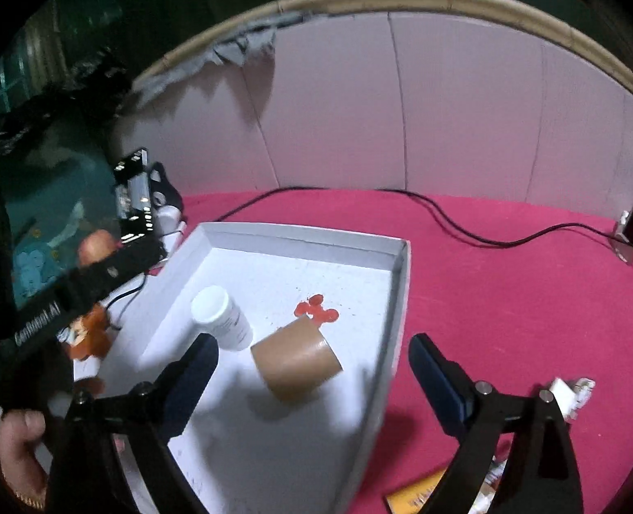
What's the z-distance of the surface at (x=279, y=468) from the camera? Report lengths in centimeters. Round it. It's roughly 13 centimeters from the lens.
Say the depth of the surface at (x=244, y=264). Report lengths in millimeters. Maybe 286 millimeters.
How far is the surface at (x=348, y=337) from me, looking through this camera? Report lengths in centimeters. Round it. About 20 centimeters from the camera.
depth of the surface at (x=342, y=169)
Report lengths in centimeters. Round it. The camera is 34 centimeters from the surface at (x=342, y=169).
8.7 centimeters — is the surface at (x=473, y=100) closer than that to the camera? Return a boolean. False
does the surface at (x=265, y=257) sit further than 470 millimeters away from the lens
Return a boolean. False
